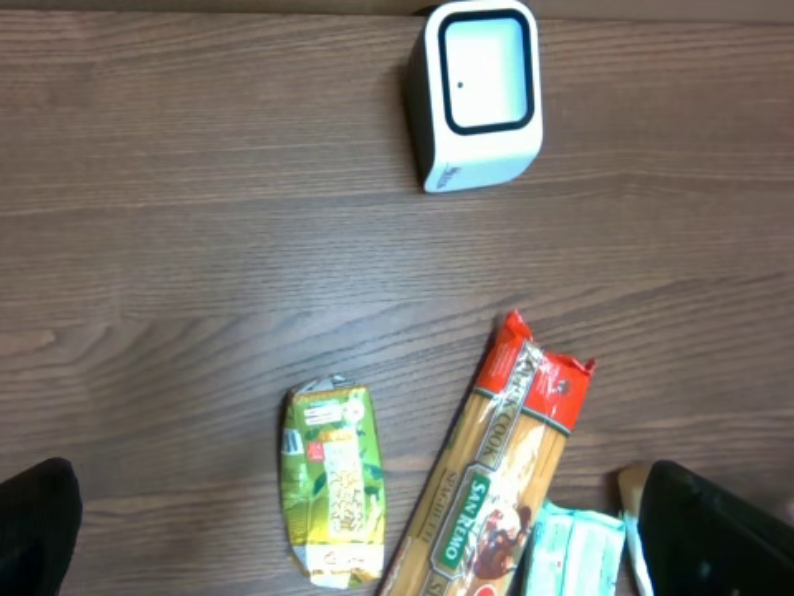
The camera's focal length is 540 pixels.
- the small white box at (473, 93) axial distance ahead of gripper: 0.35 m
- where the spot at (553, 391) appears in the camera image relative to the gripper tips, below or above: Above
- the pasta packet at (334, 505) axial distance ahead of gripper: 0.20 m
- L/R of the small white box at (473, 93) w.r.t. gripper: Right
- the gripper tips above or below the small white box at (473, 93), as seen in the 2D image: Below
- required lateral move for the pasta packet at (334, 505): Left
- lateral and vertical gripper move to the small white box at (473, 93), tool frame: 0.09 m right, 0.04 m up
